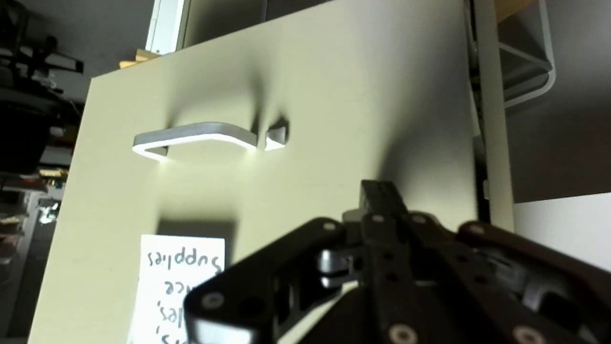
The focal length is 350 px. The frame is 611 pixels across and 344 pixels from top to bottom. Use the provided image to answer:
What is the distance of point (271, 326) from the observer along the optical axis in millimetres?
88

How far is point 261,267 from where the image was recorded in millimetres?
98

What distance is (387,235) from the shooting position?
0.114m

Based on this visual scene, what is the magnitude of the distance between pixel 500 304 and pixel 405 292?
2.0 centimetres

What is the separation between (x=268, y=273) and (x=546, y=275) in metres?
0.079

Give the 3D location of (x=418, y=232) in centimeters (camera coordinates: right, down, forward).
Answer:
(3.7, 2.0, 11.8)

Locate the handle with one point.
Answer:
(196, 134)

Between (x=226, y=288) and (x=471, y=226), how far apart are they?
0.277 feet

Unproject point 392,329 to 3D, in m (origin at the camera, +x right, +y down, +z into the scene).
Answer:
(0.016, 0.031, 0.069)

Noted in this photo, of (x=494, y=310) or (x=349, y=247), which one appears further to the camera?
(x=349, y=247)

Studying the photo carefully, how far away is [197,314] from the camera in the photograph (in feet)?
0.266

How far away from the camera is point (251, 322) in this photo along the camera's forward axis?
0.087 meters

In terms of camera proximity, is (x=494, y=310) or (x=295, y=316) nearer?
(x=494, y=310)

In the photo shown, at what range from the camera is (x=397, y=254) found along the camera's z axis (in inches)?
3.87

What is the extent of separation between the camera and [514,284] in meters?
0.107

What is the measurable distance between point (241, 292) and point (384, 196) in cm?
7.9

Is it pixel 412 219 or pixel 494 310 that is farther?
pixel 412 219

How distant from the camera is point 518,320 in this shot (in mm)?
72
